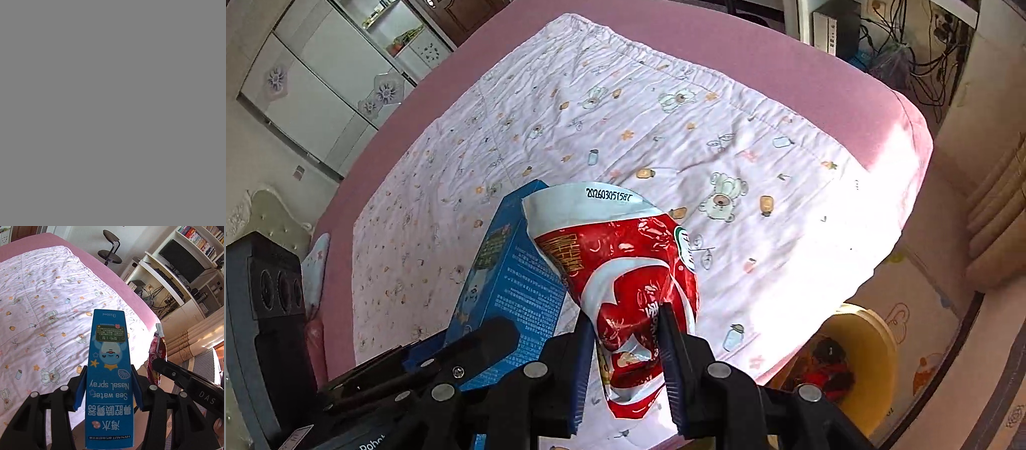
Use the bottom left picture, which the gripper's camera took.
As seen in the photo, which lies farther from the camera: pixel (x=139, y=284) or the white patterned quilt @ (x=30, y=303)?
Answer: Pixel (x=139, y=284).
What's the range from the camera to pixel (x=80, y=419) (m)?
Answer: 0.219 metres.
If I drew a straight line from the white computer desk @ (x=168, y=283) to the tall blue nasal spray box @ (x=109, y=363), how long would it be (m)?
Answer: 1.129 metres.
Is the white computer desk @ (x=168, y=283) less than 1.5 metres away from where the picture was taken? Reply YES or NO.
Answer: YES.
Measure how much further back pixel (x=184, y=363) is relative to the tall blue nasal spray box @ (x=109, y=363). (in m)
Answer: 0.669 metres.
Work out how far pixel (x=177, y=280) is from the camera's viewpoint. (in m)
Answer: 0.763 metres.
